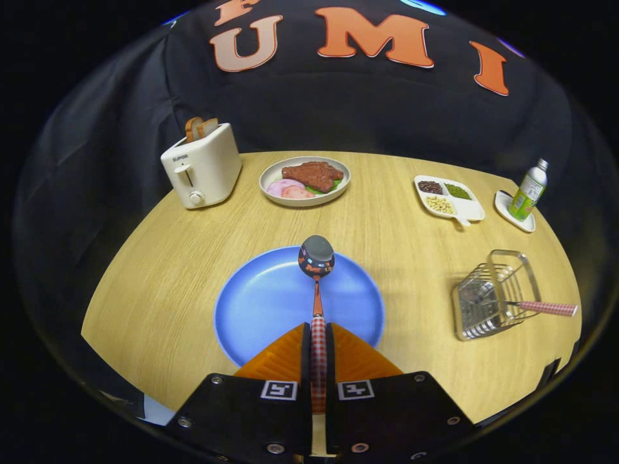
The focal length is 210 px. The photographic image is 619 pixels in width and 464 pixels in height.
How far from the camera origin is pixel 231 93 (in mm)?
560

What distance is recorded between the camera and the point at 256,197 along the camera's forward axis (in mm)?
444

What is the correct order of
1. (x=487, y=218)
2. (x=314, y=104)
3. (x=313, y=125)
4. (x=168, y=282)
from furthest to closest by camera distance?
(x=313, y=125), (x=314, y=104), (x=487, y=218), (x=168, y=282)

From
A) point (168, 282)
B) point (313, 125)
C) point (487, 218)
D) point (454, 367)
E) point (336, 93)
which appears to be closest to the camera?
point (454, 367)

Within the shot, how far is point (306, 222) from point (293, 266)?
10.8cm

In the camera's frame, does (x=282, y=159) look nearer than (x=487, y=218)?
No

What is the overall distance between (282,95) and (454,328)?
31.34 inches

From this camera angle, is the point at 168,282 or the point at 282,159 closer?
the point at 168,282

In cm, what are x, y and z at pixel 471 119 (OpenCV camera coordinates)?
(51.4, -43.1, 42.9)

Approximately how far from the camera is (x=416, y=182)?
1.375ft

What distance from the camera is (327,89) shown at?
50.8cm

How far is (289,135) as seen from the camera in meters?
0.665

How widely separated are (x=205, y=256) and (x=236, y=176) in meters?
0.270

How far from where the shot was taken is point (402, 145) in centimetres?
59.1

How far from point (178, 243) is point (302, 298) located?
0.923ft

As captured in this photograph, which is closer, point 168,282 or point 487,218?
point 168,282

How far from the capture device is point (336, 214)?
379 millimetres

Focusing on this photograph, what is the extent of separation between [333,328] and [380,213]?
29.3 centimetres

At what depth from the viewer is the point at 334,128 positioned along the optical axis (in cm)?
61.1

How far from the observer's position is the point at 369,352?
9.2 cm

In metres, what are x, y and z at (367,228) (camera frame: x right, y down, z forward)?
(0.097, -0.007, 0.346)

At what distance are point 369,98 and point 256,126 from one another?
0.402 meters

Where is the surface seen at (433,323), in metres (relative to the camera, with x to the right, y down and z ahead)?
(0.157, 0.132, 0.210)
